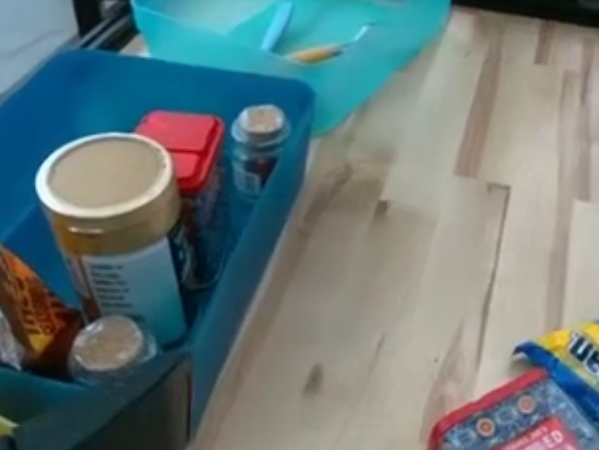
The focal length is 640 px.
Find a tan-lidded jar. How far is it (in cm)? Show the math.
Position in the image: (106, 187)
Edges: (63, 252), (181, 229)
Apparent size = √((181 - 63)² + (252 - 229)²) = 120 px
True size ≈ 5.2 cm
Depth = focal length × true size / apparent size = 640 × 5.2 / 120 = 27.7 cm
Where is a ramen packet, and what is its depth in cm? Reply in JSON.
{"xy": [586, 355], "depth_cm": 32.7}
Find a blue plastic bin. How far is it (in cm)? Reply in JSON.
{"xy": [207, 10], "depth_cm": 57.8}
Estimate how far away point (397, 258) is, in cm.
41.2
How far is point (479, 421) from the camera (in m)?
0.282
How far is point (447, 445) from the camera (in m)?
0.278
